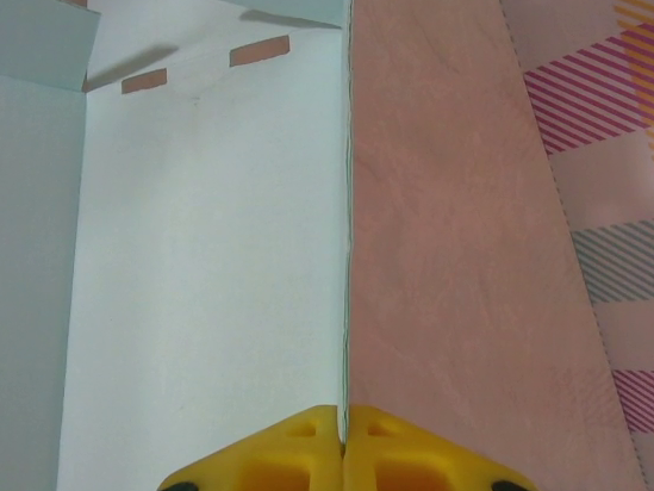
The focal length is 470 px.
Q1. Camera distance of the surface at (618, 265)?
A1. It's roughly 48.2 centimetres from the lens.

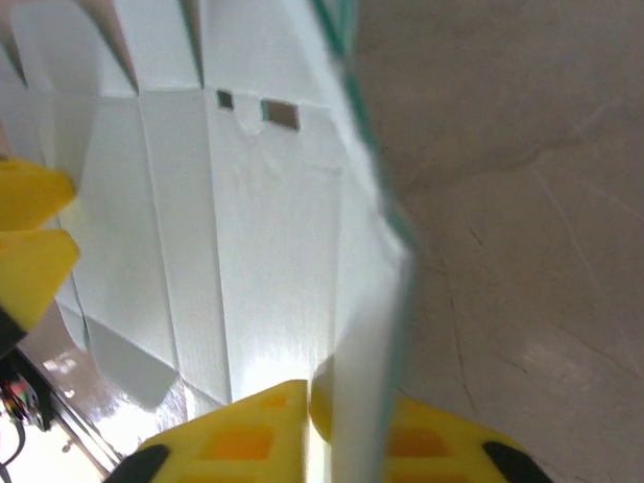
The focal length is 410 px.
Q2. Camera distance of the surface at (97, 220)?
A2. It's roughly 21.4 centimetres from the lens.

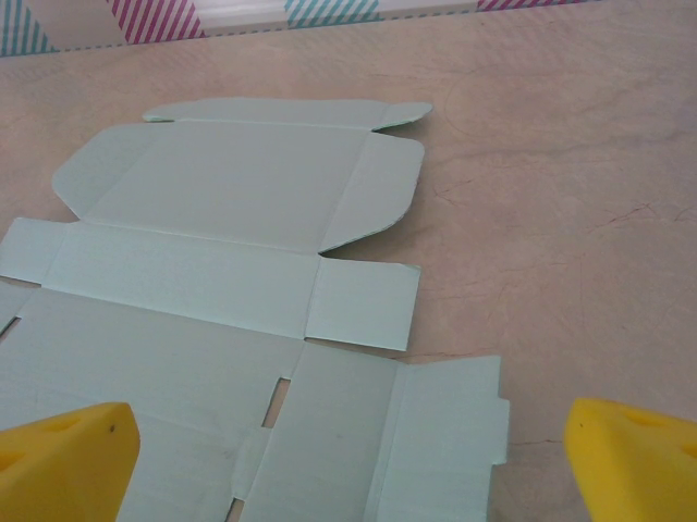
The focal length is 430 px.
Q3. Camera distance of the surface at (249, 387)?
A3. It's roughly 17.2 centimetres from the lens.

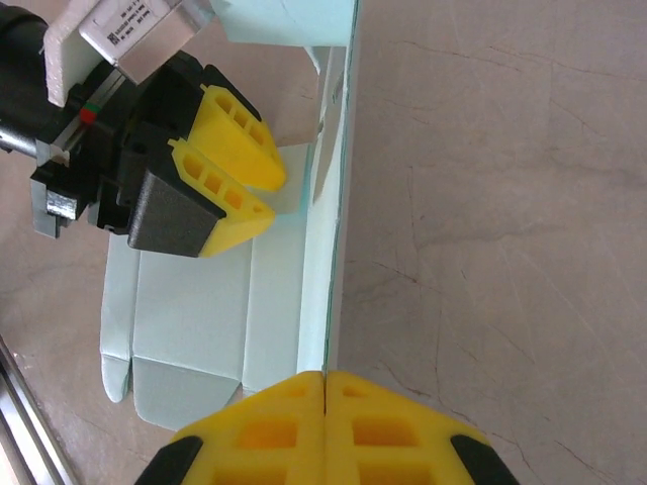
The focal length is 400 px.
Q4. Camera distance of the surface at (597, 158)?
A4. It's roughly 16.6 centimetres from the lens.

